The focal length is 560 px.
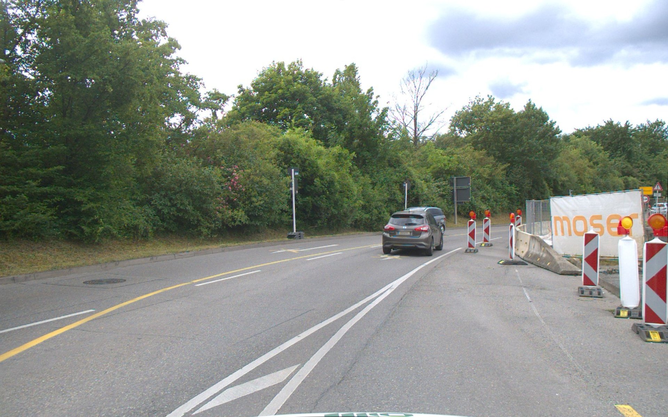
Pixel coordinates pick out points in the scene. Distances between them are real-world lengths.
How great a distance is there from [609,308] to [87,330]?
8.02 m

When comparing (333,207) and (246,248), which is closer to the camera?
(246,248)

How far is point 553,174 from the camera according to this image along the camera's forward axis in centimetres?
5386

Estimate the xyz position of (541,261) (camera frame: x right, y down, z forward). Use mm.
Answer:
(6147, 1623, 17064)

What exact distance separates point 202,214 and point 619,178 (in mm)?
68493

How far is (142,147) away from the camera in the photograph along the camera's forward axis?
55.9 ft

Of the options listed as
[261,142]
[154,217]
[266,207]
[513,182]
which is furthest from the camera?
[513,182]

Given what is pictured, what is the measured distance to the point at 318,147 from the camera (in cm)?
3352

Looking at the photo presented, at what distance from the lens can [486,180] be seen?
52923 mm

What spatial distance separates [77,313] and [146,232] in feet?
38.2

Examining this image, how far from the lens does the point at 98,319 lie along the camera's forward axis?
803 centimetres

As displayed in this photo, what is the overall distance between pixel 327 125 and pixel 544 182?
30273 mm

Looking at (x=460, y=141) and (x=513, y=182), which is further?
(x=460, y=141)

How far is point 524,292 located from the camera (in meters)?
11.2

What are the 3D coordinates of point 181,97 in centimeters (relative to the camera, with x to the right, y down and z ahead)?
(-711, -463, 2527)

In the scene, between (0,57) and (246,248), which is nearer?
(0,57)

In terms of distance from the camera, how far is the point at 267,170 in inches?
926

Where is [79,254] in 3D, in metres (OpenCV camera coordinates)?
(-7.42, 1.35, 16.05)

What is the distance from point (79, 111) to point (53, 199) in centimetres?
280

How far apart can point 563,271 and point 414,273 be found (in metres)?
4.01

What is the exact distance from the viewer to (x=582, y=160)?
72702mm

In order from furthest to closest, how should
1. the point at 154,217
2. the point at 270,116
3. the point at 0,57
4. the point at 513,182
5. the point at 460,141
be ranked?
the point at 460,141 → the point at 513,182 → the point at 270,116 → the point at 154,217 → the point at 0,57

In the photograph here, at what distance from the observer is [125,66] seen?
15.3m
